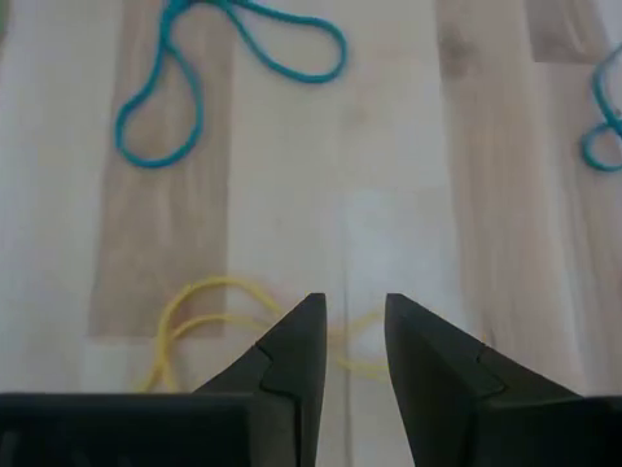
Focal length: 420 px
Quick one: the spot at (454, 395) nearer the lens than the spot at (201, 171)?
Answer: Yes.
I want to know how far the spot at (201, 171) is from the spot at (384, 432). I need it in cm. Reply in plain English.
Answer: Looks like 11.5 cm.
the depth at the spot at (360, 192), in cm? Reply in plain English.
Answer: Estimated at 16.3 cm.
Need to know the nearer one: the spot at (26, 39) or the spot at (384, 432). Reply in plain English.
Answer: Closer: the spot at (384, 432)
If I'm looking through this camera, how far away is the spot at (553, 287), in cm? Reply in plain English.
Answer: Around 15.9 cm.
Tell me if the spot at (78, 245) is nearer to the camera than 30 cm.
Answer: Yes.
